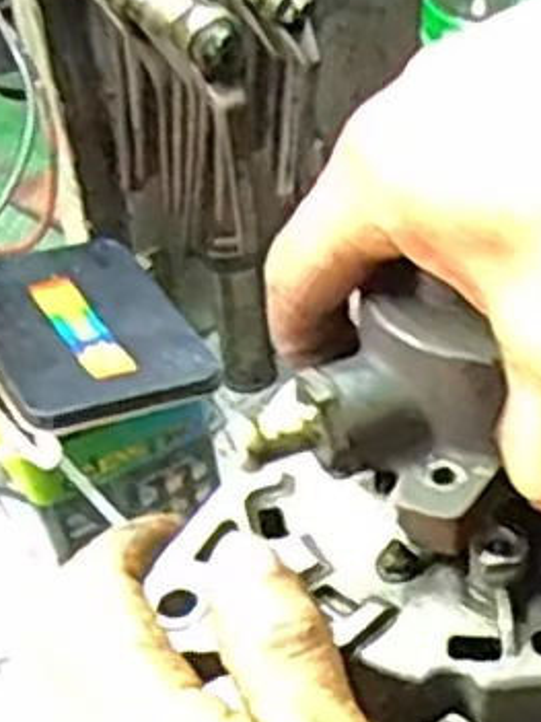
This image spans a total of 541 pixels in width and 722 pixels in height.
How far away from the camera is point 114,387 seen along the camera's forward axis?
22.78 inches

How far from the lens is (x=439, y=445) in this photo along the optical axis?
294 mm

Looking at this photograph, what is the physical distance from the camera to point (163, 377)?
58.7 cm

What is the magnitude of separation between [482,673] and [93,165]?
1.554 feet

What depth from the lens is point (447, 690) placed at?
0.986 ft

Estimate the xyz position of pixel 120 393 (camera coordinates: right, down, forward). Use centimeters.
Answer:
(-6.6, 1.5, 57.6)

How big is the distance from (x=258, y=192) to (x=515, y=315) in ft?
1.151

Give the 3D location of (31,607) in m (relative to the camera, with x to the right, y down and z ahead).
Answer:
(-0.117, 0.122, 0.638)

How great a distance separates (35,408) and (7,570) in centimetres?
13.3

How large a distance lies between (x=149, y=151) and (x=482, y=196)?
1.402ft

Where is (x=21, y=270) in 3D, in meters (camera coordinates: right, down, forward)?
(-0.119, -0.043, 0.640)

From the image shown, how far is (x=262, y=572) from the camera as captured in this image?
302mm

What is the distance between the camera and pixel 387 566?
0.318 metres

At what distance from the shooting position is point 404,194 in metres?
0.262

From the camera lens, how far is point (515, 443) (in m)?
0.267

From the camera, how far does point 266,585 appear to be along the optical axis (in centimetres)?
29.8
